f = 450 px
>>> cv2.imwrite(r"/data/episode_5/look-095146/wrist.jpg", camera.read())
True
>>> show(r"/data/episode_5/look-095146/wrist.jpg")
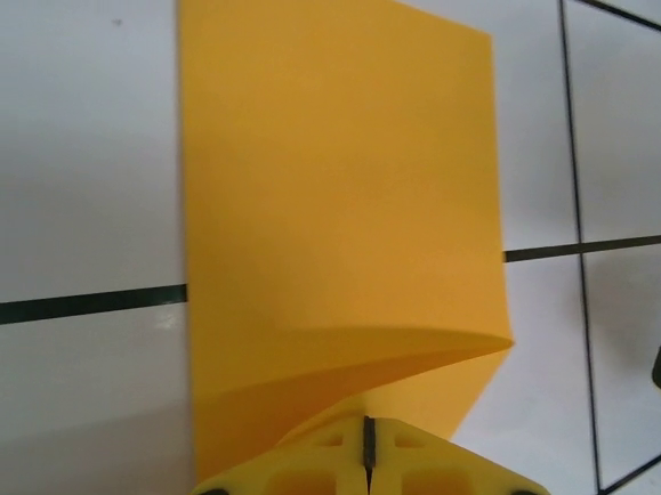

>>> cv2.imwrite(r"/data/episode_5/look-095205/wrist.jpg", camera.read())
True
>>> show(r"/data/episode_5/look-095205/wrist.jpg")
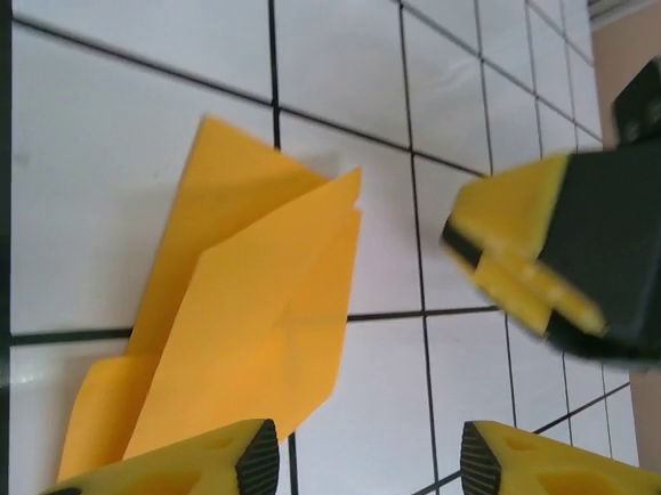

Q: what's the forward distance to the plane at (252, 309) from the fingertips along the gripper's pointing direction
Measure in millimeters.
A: around 89 millimetres
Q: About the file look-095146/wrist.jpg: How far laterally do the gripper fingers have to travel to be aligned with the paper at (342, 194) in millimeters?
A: left 7 millimetres
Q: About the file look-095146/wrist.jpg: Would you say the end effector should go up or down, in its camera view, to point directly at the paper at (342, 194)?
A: up
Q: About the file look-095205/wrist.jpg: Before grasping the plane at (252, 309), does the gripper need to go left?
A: yes
